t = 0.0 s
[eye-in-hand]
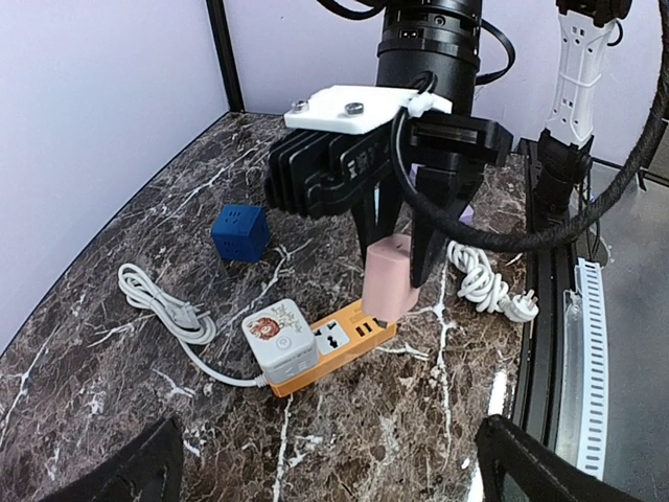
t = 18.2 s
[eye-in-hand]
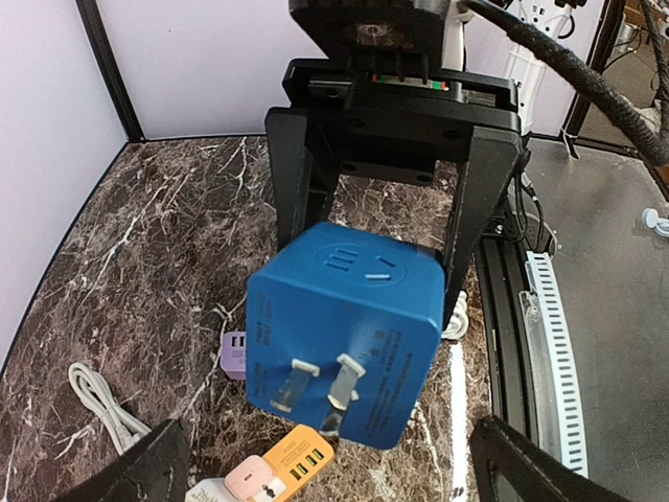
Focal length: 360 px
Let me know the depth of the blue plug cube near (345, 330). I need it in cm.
10.1 centimeters.

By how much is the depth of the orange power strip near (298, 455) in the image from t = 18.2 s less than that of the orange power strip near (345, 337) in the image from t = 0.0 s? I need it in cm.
6.3 centimeters.

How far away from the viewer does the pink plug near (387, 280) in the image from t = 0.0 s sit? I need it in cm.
20.4 centimeters.

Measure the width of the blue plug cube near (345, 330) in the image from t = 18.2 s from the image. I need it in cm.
5.9 centimeters.

